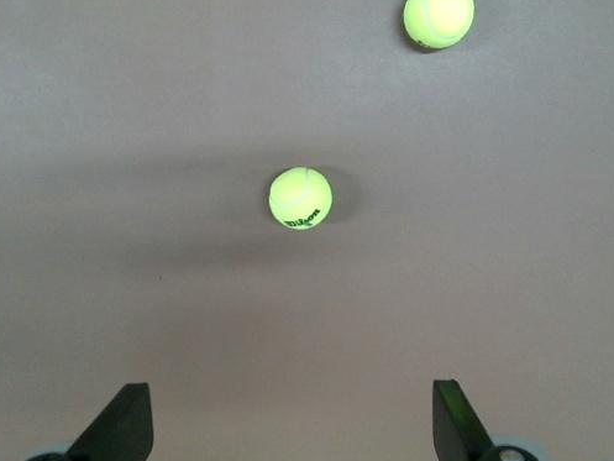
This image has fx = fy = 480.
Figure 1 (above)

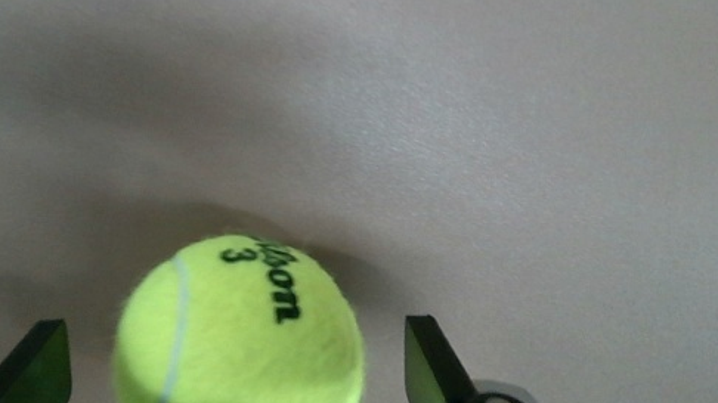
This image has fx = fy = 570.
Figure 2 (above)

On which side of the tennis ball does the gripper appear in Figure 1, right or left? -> left
